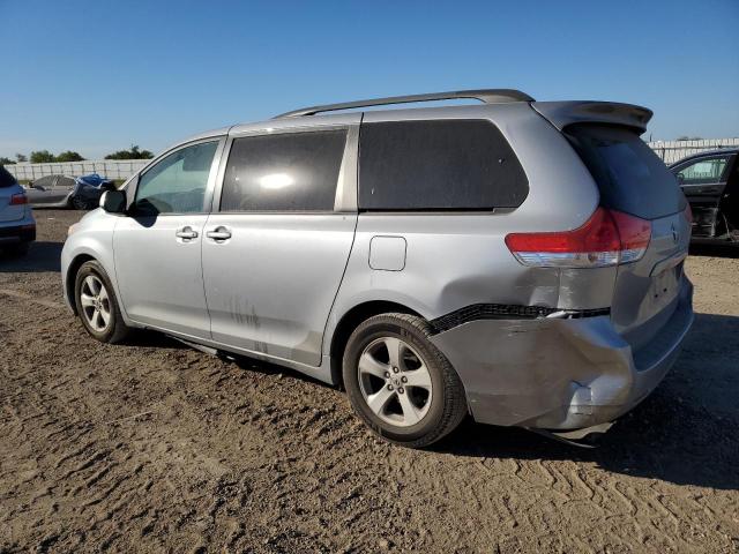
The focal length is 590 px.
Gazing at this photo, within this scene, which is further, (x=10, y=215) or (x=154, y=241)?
(x=10, y=215)

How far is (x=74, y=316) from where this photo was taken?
19.9ft

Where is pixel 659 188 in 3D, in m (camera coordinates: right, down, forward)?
(1.59, -0.48, 3.25)

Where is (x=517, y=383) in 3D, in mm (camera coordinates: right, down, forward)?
(703, 506, 2812)

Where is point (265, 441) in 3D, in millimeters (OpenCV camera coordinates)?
(-589, 928, 3350)

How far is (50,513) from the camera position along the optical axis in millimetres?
2680

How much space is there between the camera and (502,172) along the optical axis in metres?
2.88

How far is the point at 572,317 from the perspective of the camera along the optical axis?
8.68 feet

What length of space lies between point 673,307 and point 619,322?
37.7 inches

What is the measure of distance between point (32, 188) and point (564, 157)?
859 inches

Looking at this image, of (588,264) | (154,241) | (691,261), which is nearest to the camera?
(588,264)

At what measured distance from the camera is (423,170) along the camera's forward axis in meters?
3.14

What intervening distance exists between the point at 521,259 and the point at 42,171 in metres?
52.9

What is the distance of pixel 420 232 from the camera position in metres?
3.00

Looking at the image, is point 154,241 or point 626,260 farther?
point 154,241

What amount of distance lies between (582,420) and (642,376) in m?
0.37

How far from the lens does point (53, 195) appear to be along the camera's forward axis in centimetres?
2064

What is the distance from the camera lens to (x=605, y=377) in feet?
8.91

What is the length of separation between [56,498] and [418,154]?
2.46 meters

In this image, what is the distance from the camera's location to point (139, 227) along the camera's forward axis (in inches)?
178

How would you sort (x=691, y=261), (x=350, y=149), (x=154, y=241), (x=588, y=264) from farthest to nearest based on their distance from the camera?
1. (x=691, y=261)
2. (x=154, y=241)
3. (x=350, y=149)
4. (x=588, y=264)

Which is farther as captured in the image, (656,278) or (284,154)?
(284,154)

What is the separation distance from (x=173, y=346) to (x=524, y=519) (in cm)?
343
